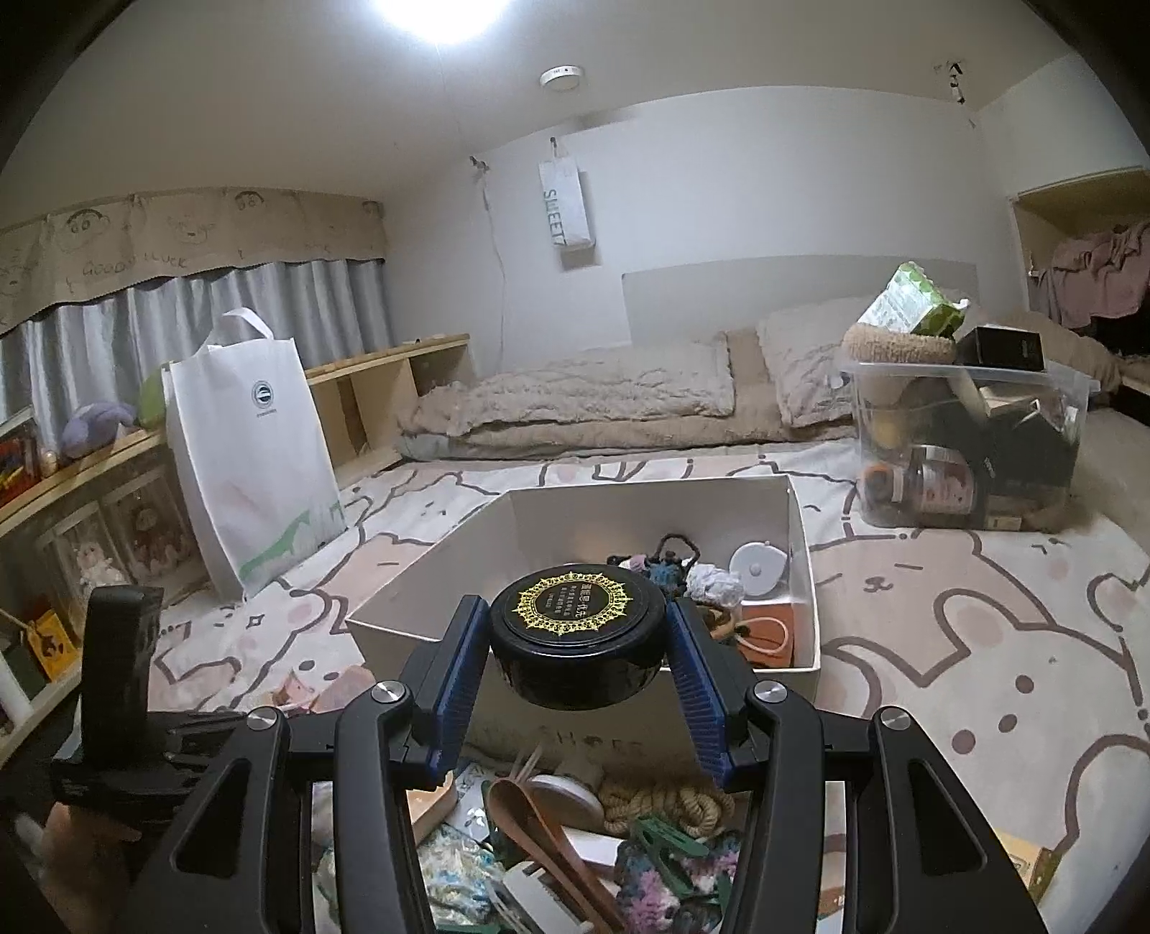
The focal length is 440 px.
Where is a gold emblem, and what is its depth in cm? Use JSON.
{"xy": [573, 598], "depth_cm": 11.7}
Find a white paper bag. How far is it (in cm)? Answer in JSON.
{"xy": [568, 225], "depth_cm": 109.0}
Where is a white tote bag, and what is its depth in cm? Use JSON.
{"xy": [245, 436], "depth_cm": 51.1}
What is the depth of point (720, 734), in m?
0.068
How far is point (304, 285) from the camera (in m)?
1.068
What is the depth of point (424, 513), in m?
0.764
